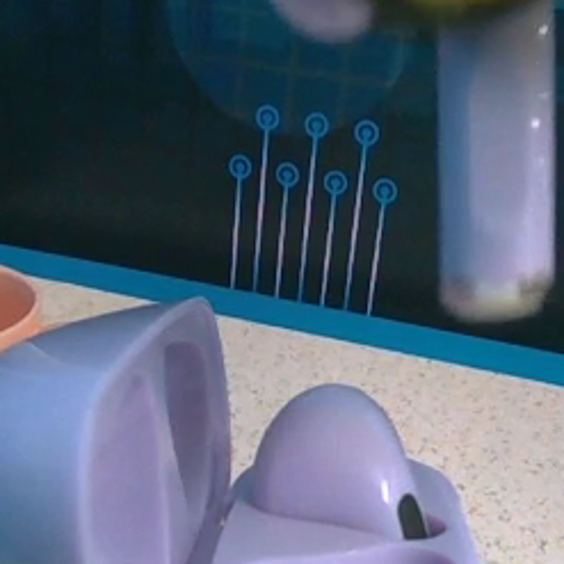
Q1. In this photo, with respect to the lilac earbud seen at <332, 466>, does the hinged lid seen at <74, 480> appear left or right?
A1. left

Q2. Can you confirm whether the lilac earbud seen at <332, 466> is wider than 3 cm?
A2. no

